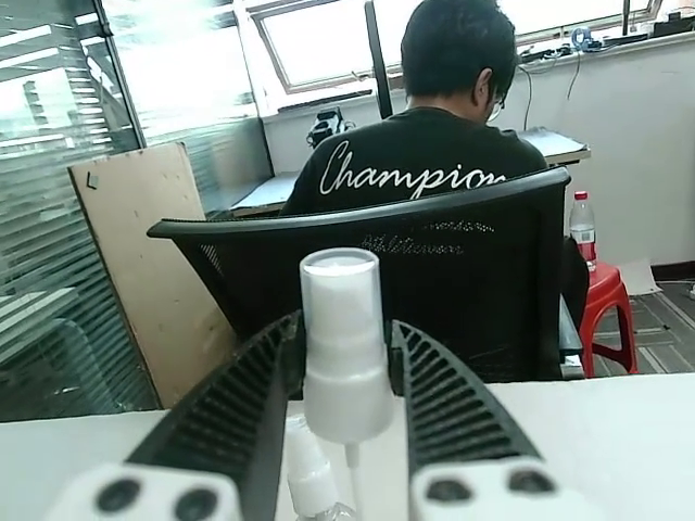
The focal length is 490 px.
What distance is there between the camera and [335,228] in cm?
46.9

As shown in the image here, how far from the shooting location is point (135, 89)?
1271 mm

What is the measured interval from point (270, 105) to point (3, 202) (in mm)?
1387

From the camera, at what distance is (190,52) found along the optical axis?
1578 millimetres

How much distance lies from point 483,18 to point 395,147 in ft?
0.84

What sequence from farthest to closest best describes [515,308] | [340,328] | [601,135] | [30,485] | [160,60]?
[601,135] > [160,60] > [515,308] > [30,485] > [340,328]

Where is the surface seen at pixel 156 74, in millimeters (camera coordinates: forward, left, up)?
(1375, 566, 522)

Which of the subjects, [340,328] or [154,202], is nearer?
[340,328]

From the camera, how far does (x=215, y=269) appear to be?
60.0 centimetres

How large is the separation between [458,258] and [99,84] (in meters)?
1.03

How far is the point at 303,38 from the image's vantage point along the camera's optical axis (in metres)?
2.05

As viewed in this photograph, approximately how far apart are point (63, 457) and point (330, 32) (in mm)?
1925

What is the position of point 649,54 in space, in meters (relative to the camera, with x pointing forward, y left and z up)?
(1.769, -1.050, 0.745)

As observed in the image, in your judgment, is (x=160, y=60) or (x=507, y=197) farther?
(x=160, y=60)

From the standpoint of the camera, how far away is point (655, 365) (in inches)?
60.41

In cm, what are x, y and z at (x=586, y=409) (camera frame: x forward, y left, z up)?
(43.4, -20.1, -13.1)

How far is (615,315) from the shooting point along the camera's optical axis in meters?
1.80

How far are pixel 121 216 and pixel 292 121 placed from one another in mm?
1139

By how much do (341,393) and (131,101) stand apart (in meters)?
1.34

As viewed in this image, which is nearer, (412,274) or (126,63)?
(412,274)

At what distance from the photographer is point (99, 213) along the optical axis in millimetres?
1048

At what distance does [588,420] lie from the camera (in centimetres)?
42.2

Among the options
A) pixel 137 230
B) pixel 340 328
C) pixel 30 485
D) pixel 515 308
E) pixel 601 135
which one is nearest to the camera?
pixel 340 328
